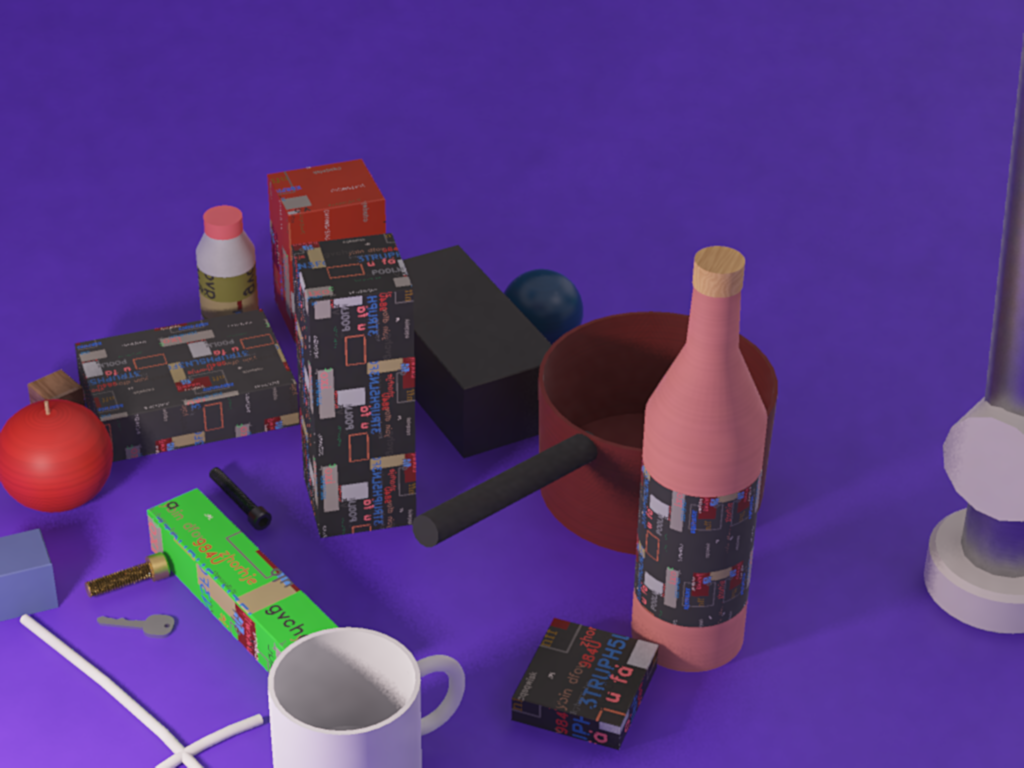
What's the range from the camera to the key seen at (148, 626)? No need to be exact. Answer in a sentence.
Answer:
The key seen at (148, 626) is at a depth of 1.4 m.
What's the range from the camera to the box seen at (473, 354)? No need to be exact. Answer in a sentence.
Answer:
The box seen at (473, 354) is at a depth of 1.6 m.
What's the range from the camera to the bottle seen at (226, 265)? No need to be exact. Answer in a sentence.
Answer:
The bottle seen at (226, 265) is at a depth of 1.7 m.
